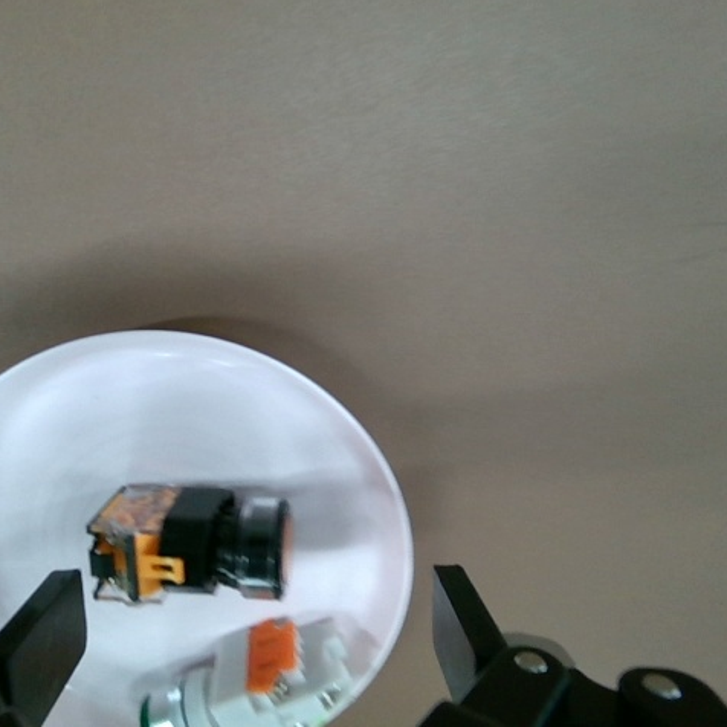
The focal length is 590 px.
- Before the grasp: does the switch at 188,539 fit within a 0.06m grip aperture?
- Yes.
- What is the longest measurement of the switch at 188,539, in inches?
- 2.6in.
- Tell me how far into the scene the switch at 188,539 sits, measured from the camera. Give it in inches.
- 7.7in.
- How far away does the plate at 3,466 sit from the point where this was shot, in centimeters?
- 22.3cm.
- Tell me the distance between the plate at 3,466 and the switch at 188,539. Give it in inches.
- 3.2in.
